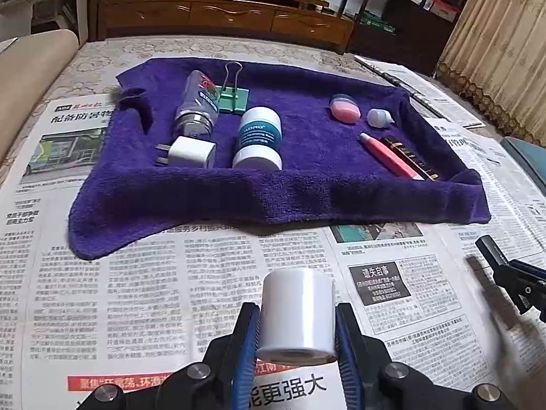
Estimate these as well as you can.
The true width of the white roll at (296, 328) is 2.6 cm.
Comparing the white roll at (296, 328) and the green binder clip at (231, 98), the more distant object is the green binder clip.
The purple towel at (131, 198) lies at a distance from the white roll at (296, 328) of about 13.3 cm.
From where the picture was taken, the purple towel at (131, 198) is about 16.9 cm away.
